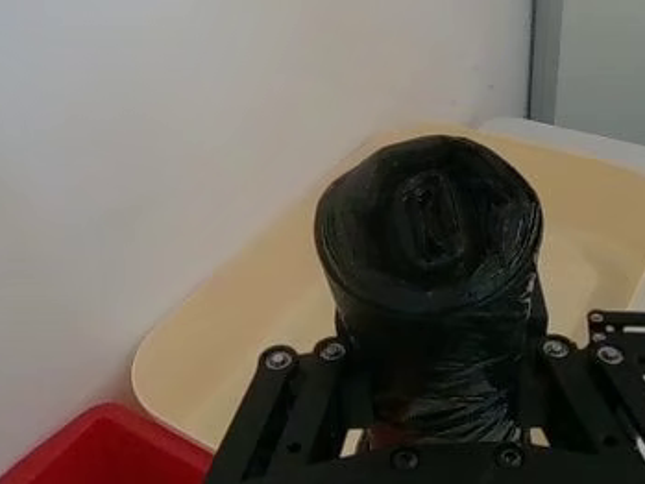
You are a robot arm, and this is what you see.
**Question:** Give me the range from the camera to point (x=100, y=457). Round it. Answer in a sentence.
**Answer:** Seen from the camera, point (x=100, y=457) lies at a depth of 17 inches.

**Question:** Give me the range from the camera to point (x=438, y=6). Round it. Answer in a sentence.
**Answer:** Seen from the camera, point (x=438, y=6) lies at a depth of 26 inches.

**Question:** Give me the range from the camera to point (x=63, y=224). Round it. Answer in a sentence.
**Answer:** Seen from the camera, point (x=63, y=224) lies at a depth of 15 inches.

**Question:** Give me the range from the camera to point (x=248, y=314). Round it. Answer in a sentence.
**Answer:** Seen from the camera, point (x=248, y=314) lies at a depth of 21 inches.

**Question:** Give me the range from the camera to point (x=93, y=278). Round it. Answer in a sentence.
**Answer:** Seen from the camera, point (x=93, y=278) lies at a depth of 16 inches.

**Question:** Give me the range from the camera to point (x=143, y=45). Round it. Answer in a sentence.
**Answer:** Seen from the camera, point (x=143, y=45) lies at a depth of 16 inches.

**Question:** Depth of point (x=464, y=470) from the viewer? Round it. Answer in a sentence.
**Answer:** In camera coordinates, point (x=464, y=470) has a depth of 4 inches.

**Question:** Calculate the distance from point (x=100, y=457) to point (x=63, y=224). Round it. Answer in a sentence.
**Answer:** Point (x=63, y=224) lies at a distance from point (x=100, y=457) of about 5 inches.

